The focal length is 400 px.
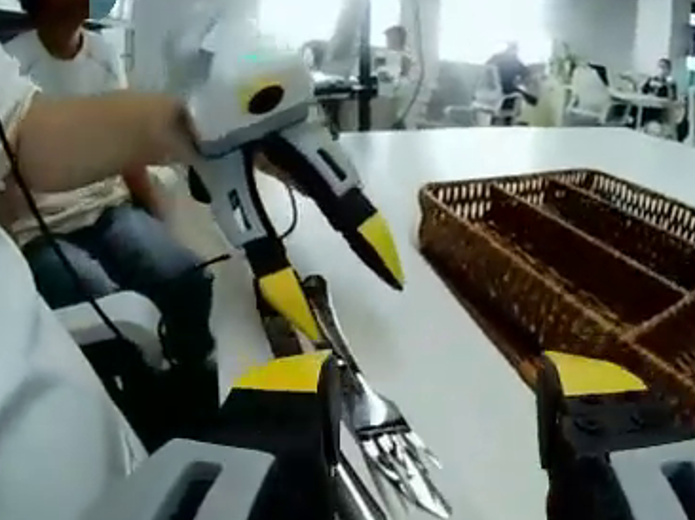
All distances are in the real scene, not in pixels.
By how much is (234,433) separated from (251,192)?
18.4 centimetres

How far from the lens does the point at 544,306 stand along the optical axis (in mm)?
215

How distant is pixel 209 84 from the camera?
189 mm

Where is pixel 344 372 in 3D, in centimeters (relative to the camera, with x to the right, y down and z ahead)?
(-0.3, 6.6, 23.1)

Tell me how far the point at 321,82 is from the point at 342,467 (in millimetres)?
884

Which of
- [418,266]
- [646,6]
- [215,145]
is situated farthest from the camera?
[646,6]

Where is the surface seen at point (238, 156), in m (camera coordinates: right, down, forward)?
(-0.068, -0.060, 0.236)

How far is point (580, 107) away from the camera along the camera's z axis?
296.1cm

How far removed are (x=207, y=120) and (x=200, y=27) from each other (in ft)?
0.169

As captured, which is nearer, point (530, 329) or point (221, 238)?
point (530, 329)

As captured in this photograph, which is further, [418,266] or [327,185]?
[418,266]

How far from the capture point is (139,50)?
3.252m

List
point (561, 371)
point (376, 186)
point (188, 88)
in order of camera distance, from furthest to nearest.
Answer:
1. point (376, 186)
2. point (188, 88)
3. point (561, 371)

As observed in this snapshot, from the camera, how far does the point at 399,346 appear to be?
0.251m

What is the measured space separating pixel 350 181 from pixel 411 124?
9.417 ft

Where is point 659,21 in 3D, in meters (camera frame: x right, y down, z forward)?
(3.892, -2.941, 3.294)

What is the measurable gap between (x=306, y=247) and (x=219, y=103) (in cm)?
19.3

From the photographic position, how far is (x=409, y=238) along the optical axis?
0.388 metres

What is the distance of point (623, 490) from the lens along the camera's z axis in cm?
4.7

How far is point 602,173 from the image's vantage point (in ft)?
1.337

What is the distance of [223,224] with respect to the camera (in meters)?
0.227

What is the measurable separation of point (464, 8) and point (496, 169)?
4.020m

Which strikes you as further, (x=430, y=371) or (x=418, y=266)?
(x=418, y=266)
